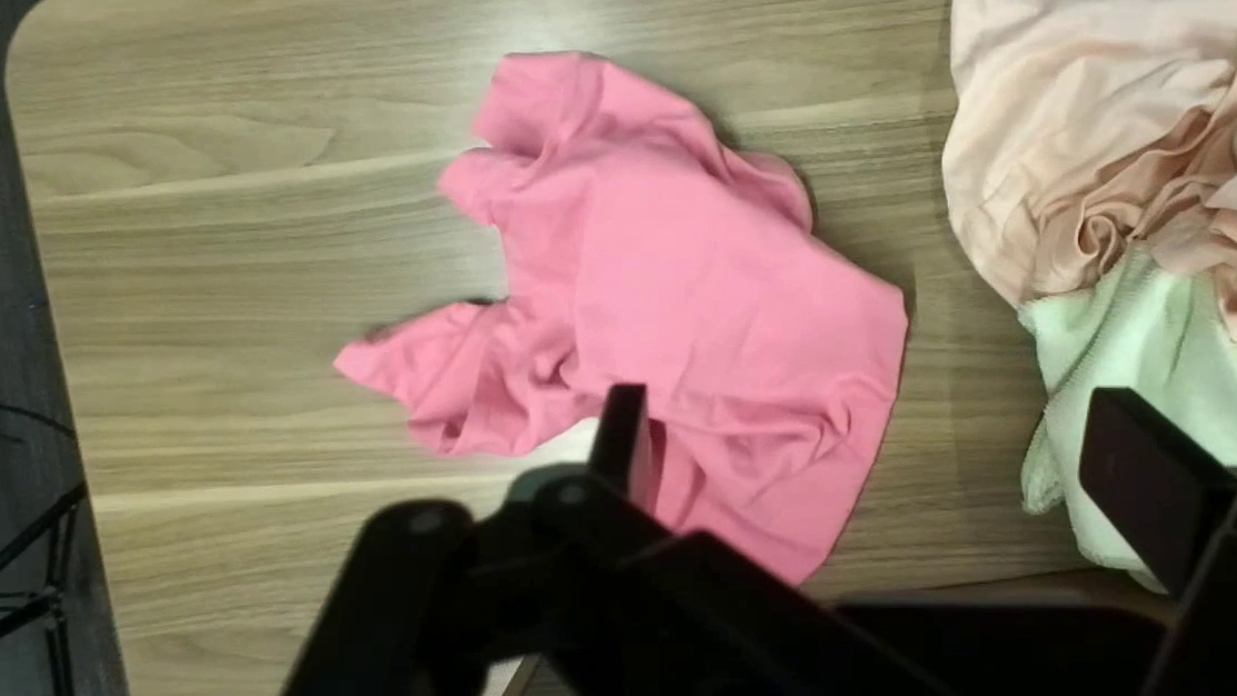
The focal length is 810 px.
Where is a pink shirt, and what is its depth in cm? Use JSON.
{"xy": [700, 287], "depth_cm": 36.9}
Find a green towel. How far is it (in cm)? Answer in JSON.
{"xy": [1179, 353], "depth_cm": 34.8}
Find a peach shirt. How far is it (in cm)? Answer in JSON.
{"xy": [1179, 120], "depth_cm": 37.0}
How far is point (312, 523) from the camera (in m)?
0.461
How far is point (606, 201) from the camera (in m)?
0.357
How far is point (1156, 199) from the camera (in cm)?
36.1
